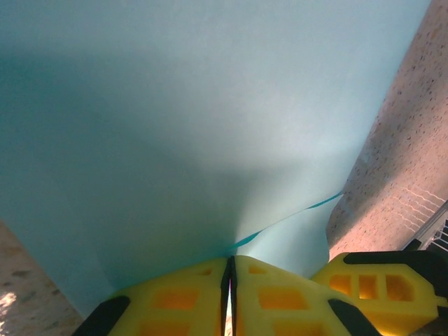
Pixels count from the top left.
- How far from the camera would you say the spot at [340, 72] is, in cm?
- 8 cm
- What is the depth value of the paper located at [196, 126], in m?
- 0.06 m
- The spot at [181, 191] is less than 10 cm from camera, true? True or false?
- true
